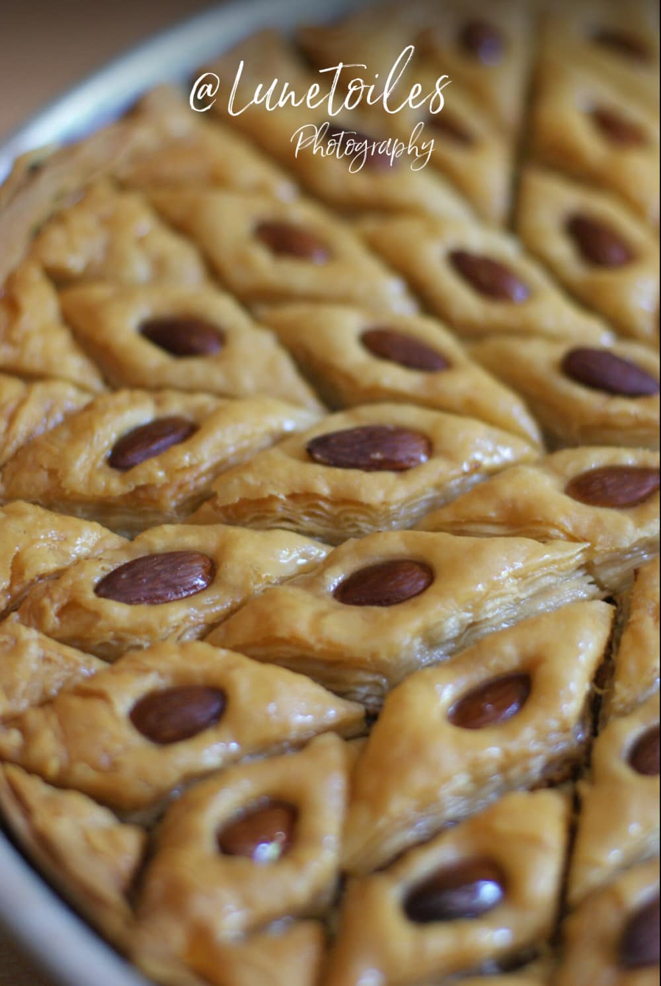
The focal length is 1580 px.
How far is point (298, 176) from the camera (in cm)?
36.8
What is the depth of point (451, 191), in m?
0.365
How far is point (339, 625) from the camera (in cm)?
27.0
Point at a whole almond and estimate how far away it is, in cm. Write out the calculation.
Position in the image: (371, 449)
Endpoints: (307, 449), (430, 448)
Size in the image = sqrt((430 - 307)**2 + (449 - 448)**2) = 123 px
Actual size ~ 2.3 cm
Distance = focal length * actual size / size in the image = 1580 * 2.3 / 123 = 29.5 cm
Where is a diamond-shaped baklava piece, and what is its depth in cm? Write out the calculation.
Position in the image: (400, 605)
Endpoints: (214, 643), (581, 563)
Size in the image = sqrt((581 - 214)**2 + (643 - 563)**2) = 376 px
Actual size ~ 6.5 cm
Distance = focal length * actual size / size in the image = 1580 * 6.5 / 376 = 27.3 cm
